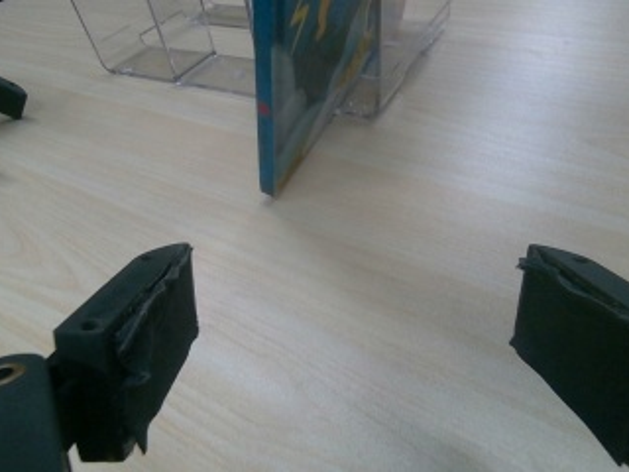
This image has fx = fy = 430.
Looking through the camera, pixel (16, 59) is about 394 mm away.
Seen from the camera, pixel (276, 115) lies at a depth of 178 mm.
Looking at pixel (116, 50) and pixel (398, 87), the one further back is pixel (116, 50).
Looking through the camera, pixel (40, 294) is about 193 mm away.
